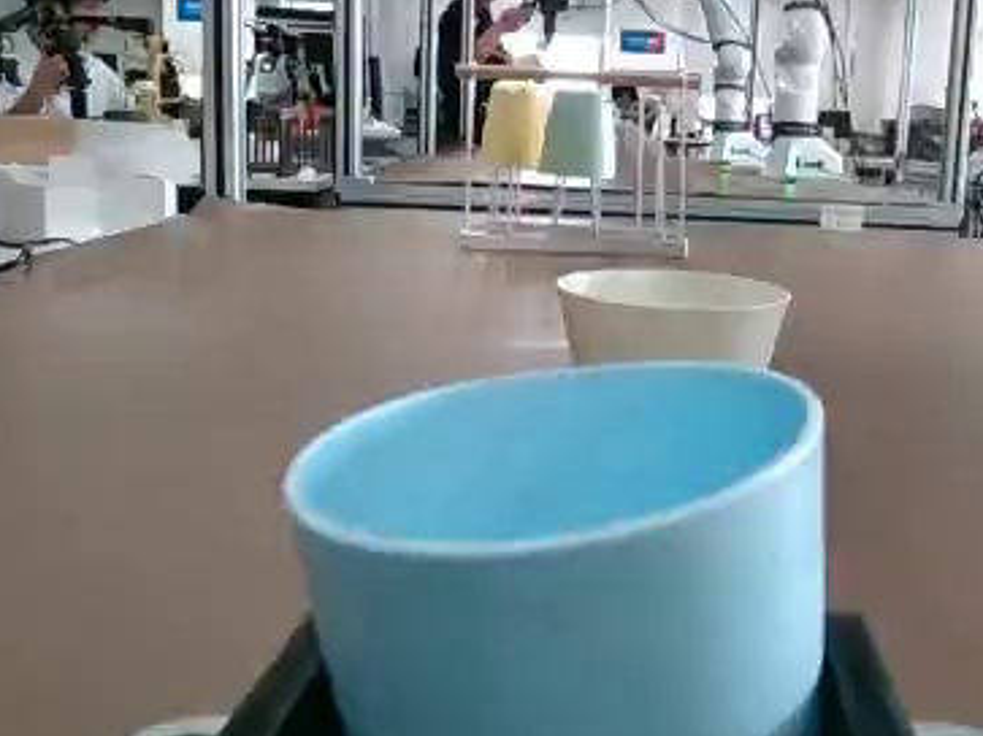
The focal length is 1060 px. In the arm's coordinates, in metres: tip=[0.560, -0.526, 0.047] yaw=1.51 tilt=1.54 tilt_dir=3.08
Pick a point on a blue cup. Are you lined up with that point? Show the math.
Blue cup: pixel (570, 564)
Where the gripper would land if it went straight down: below the picture
Gap right in the picture ≈ 0.001 m
Gap up in the picture ≈ -0.049 m (as if seen from straight overhead; perspective puts the point's pixel above the landing spot)
Picture right, in the arm's axes = (cos(yaw), sin(yaw)) = (cos(1.51), sin(1.51)) = (0.061, 0.998)
Picture up, in the arm's axes = (-sin(yaw), cos(yaw)) = (-0.998, 0.061)
Move = gap right * picture right + gap up * picture up = 0.001 * (0.061, 0.998) + (-0.049) * (-0.998, 0.061) = (0.049, -0.002) m
Target = tip + move = (0.560, -0.526) + (0.049, -0.002) = (0.609, -0.528) m
Length of the move = sqrt(0.049^2 + (-0.002)^2) = 0.049 m
Lined up (within 0.02 m)? 0.049 >= 0.02, so no
